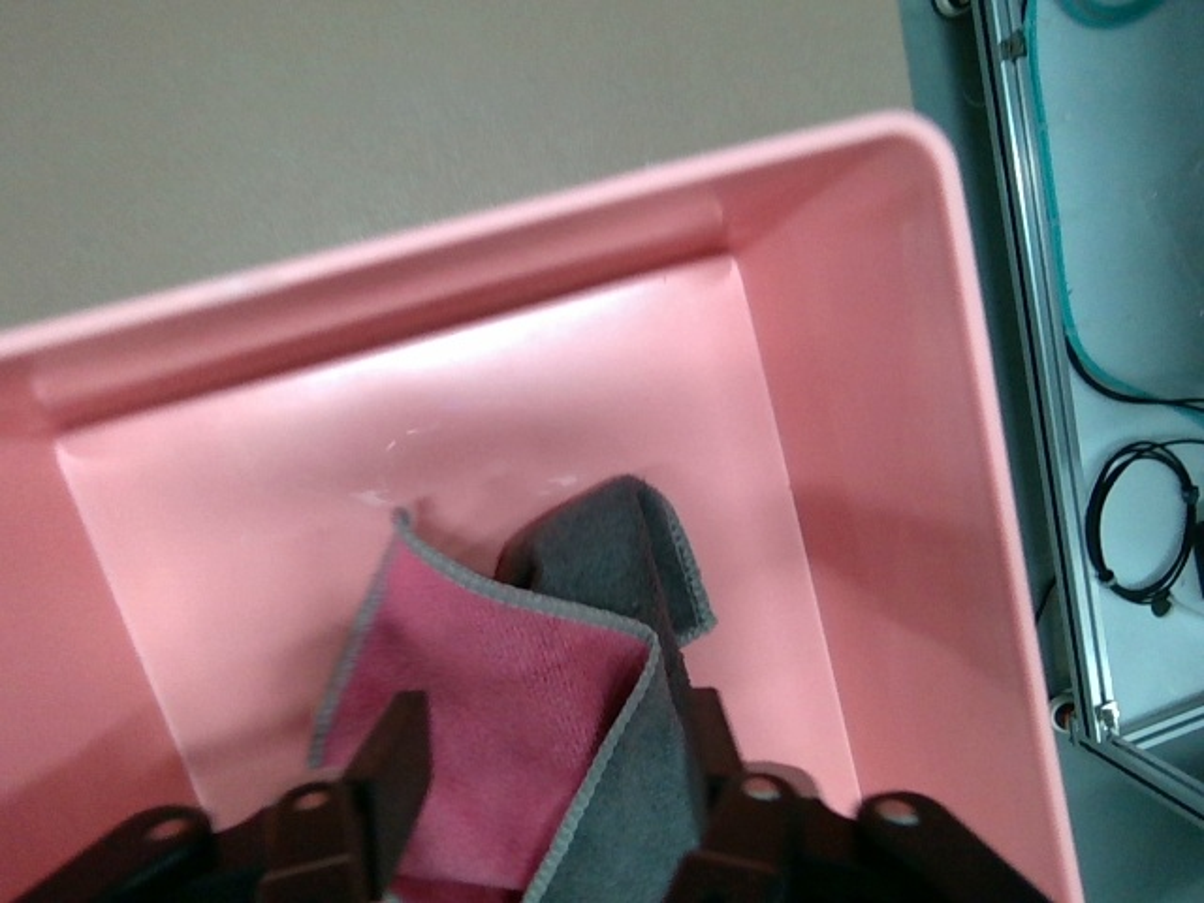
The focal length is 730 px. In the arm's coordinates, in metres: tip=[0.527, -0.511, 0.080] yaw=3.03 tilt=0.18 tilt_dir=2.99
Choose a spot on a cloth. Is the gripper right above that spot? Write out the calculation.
Cloth: at (567, 789)
Going straight down, the gripper lands at: (557, 715)
Error right in the image ≈ 0.000 m
Error up in the image ≈ -0.013 m
Image right, in the arm's axes = (cos(yaw), sin(yaw)) = (cos(3.03), sin(3.03)) = (-0.994, 0.111)
Image up, in the arm's axes = (-sin(yaw), cos(yaw)) = (-0.111, -0.994)
Move = error right · image right + error up · image up = 0.000 · (-0.994, 0.111) + (-0.013) · (-0.111, -0.994) = (0.001, 0.013) m
New position = tip + move = (0.527, -0.511) + (0.001, 0.013) = (0.528, -0.498) m
Distance to move = √(0.001² + 0.013²) = 0.013 m
Lined up (within 0.02 m)? 0.013 < 0.02, so yes
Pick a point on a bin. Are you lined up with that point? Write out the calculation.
Bin: at (742, 328)
Going straight down, the gripper lands at: (557, 715)
Error right in the image ≈ 0.075 m
Error up in the image ≈ 0.090 m
Image right, in the arm's axes = (cos(yaw), sin(yaw)) = (cos(3.03), sin(3.03)) = (-0.994, 0.111)
Image up, in the arm's axes = (-sin(yaw), cos(yaw)) = (-0.111, -0.994)
Move = error right · image right + error up · image up = 0.075 · (-0.994, 0.111) + 0.090 · (-0.111, -0.994) = (-0.085, -0.081) m
New position = tip + move = (0.527, -0.511) + (-0.085, -0.081) = (0.442, -0.592) m
Distance to move = √((-0.085)² + (-0.081)²) = 0.117 m
Lined up (within 0.02 m)? 0.117 ≥ 0.02, so no
